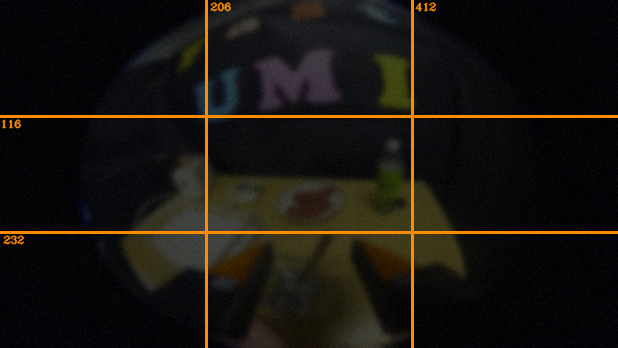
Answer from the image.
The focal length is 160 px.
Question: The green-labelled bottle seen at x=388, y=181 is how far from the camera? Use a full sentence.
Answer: The depth of the green-labelled bottle seen at x=388, y=181 is 0.32 metres.

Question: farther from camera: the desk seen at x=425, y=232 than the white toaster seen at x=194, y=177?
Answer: No

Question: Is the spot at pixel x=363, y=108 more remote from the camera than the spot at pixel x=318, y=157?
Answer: No

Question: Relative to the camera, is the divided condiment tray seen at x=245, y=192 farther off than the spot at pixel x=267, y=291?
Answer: Yes

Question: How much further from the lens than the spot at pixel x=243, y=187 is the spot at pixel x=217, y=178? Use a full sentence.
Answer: Relative to the camera, the spot at pixel x=217, y=178 is deeper than the spot at pixel x=243, y=187 by 0.17 metres.

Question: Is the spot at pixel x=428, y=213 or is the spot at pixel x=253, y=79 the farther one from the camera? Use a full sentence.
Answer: Between the spot at pixel x=428, y=213 and the spot at pixel x=253, y=79, the object deeper in the scene is the spot at pixel x=253, y=79.

